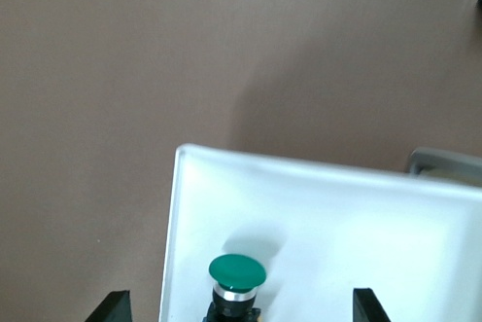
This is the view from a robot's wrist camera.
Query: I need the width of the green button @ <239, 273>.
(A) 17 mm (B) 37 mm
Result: (B) 37 mm
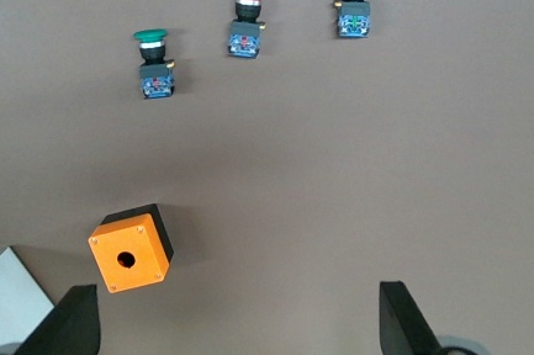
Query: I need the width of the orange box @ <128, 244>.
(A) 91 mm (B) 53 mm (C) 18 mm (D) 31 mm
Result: (A) 91 mm
